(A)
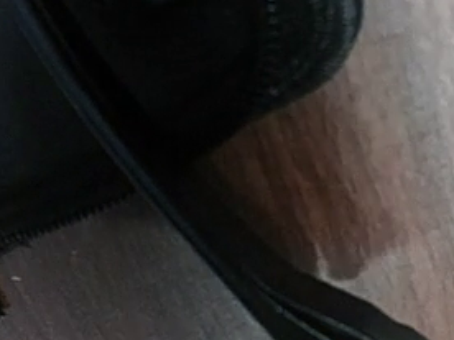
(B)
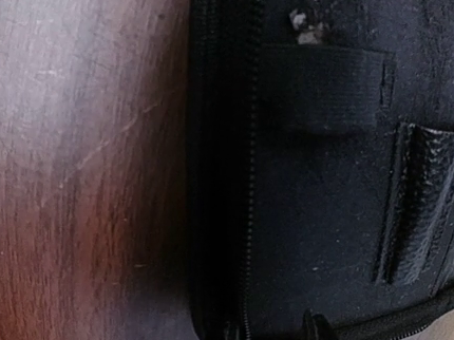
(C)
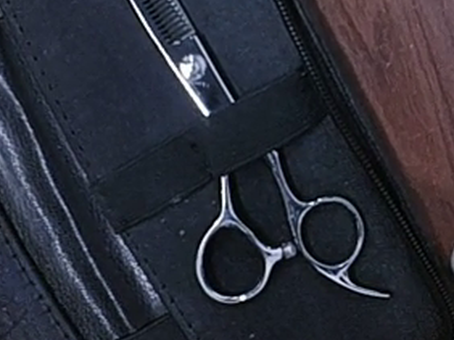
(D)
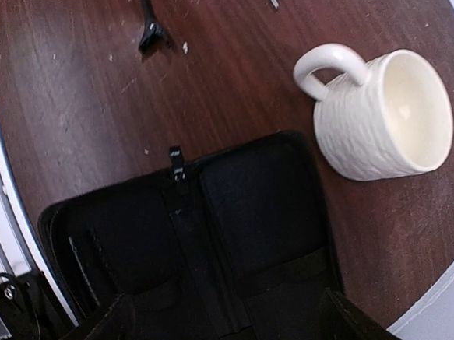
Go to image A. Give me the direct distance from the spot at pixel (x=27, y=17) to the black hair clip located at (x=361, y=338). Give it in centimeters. 7.4
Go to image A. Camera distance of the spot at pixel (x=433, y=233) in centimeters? 10.7
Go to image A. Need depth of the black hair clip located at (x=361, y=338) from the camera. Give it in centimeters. 8.6
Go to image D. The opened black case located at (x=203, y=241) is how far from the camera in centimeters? 19.0
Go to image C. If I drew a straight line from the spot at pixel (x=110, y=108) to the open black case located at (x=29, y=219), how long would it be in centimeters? 4.5
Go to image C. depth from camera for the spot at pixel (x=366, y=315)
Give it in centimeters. 17.7
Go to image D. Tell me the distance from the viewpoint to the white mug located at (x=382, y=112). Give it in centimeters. 14.7
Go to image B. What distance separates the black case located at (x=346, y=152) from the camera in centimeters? 9.3
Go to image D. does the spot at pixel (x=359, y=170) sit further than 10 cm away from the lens Yes.
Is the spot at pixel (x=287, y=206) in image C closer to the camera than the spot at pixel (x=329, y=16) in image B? No.
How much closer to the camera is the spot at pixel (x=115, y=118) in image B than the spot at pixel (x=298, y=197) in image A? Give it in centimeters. 3.1
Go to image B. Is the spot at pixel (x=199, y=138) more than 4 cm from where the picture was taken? Yes.
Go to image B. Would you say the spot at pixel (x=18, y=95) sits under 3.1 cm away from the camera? No.
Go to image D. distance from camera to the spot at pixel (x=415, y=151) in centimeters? 16.0
